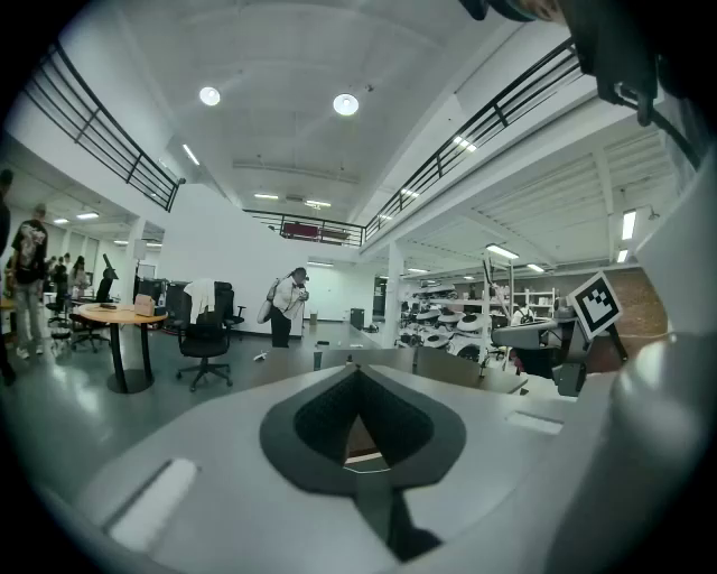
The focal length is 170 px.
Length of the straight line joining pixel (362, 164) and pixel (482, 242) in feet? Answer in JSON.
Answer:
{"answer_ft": 15.4}
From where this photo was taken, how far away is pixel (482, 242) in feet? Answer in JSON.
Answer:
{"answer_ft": 11.1}
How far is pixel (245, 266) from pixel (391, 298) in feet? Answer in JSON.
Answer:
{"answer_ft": 10.7}
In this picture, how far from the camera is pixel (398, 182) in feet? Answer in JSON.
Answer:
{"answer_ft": 16.7}
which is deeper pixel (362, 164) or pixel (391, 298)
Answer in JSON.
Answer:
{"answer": "pixel (362, 164)"}
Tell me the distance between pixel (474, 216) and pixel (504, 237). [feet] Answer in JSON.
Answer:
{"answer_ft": 3.3}
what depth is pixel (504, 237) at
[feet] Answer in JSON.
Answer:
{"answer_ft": 8.3}
